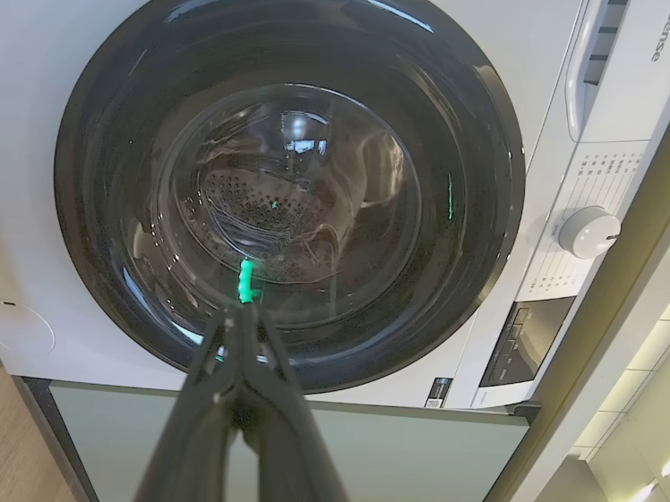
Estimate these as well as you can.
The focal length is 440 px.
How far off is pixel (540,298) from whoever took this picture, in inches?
I'd estimate 21.6 inches.
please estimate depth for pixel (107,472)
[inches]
That's 32.0 inches.
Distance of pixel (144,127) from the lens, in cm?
Pixel (144,127) sits about 41.6 centimetres away.
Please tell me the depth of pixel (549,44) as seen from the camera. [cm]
40.0 centimetres.
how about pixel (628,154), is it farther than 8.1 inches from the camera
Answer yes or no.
yes
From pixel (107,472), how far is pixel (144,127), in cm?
It comes to 75.0 centimetres.
